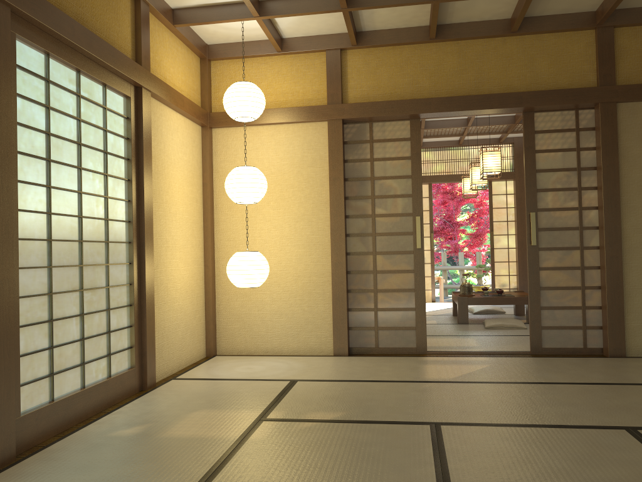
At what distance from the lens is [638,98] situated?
482 cm

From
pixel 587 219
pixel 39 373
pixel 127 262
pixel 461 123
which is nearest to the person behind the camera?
pixel 39 373

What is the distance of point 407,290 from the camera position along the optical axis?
5295 millimetres

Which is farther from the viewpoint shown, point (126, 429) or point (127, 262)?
point (127, 262)

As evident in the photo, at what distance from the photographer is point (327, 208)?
5.30 m

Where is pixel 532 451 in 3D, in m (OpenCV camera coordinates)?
(1.00, 0.99, 2.62)

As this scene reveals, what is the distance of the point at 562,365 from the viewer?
14.8 ft

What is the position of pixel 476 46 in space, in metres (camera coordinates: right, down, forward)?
(1.43, -1.78, 5.11)

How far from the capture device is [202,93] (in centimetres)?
542

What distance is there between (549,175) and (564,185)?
161 mm

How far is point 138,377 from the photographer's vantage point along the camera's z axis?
13.2ft

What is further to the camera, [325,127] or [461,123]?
[461,123]

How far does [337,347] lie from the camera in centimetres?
522

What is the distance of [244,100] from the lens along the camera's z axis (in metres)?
4.58

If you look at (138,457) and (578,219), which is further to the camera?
(578,219)

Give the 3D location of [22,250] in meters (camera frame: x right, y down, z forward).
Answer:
(-1.55, 0.05, 2.89)

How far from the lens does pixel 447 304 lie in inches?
392

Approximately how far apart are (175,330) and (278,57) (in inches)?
109

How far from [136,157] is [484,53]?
10.6 feet

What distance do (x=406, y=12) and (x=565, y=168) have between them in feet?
6.59

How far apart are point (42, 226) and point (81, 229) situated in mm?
353

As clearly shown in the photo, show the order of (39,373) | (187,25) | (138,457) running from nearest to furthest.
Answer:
(138,457) < (39,373) < (187,25)

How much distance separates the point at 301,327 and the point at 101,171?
2443 millimetres
